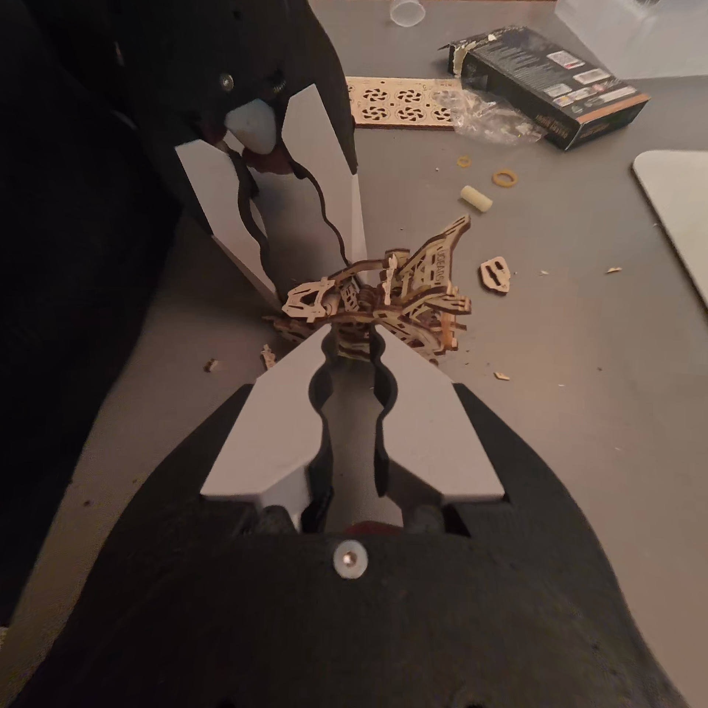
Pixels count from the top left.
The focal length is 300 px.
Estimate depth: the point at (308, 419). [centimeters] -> approx. 8.1 cm
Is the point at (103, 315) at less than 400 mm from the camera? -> yep
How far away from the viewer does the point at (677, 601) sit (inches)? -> approx. 5.4 in
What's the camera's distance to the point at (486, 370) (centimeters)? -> approx. 18.7 cm
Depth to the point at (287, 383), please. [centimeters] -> approx. 9.3 cm
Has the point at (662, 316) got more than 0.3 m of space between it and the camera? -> nope
